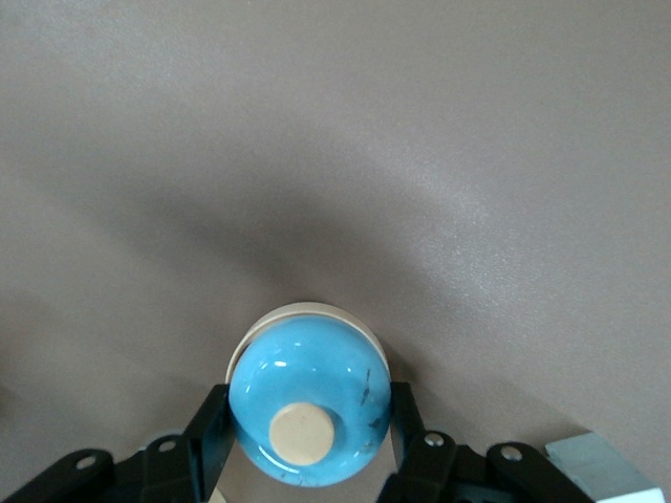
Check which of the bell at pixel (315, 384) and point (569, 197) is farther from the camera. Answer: point (569, 197)
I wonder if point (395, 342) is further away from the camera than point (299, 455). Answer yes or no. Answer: yes
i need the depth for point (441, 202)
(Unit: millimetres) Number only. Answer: 155
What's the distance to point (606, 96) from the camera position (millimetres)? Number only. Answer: 148
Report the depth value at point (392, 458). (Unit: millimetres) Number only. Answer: 163
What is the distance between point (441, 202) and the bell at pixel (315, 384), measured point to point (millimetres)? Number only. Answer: 81
